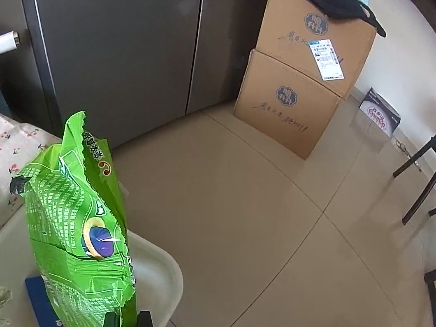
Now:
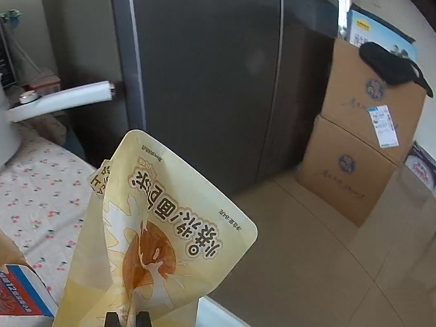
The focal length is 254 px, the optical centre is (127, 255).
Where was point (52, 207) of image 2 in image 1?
out of view
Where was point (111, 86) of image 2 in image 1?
[14, 35]
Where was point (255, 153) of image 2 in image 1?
[182, 86]
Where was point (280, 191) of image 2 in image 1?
[215, 125]
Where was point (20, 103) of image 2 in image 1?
out of view
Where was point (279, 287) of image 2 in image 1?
[213, 217]
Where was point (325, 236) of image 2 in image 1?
[265, 167]
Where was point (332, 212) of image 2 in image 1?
[273, 145]
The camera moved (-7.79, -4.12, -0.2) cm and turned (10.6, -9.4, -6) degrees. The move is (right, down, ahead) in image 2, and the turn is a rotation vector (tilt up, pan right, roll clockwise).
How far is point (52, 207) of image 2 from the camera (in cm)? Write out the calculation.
Same point in image 1: out of view, so can't triangulate
Depth ≈ 35.1 cm
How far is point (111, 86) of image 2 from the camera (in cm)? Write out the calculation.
Same point in image 1: (14, 35)
Lens distortion: too large to triangulate
Depth ≈ 38.6 cm
